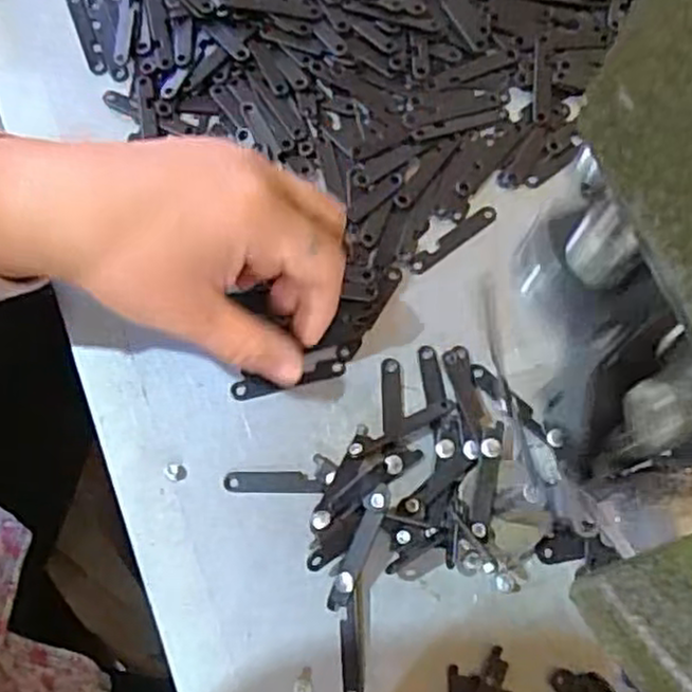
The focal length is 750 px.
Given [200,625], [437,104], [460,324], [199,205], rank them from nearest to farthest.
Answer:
[199,205] < [200,625] < [460,324] < [437,104]

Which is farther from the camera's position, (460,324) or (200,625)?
(460,324)

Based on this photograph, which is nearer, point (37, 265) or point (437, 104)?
point (37, 265)

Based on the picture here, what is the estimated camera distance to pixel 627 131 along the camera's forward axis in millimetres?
100

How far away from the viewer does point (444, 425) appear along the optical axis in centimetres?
33.3

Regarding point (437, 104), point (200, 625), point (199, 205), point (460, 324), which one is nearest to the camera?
point (199, 205)

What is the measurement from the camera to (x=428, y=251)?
1.202ft

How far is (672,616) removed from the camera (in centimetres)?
14.2

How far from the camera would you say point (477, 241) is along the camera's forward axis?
370 millimetres

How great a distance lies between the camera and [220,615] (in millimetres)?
306

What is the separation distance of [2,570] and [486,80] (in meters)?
0.36

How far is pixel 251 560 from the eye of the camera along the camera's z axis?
31.5 centimetres

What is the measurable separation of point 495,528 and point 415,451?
0.156ft

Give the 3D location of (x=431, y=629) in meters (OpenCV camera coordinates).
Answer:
(0.035, 0.119, 0.308)

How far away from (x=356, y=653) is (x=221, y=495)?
87 millimetres

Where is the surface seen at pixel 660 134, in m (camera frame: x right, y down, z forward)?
(0.038, -0.025, 0.095)

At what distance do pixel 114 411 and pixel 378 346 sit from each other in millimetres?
123

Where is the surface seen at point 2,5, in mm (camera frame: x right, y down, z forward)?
(-179, -175, 399)

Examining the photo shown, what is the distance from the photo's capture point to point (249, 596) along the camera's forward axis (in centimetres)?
30.9

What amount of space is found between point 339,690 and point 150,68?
0.31m

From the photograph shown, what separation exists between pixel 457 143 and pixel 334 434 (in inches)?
6.31

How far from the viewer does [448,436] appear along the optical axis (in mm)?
332
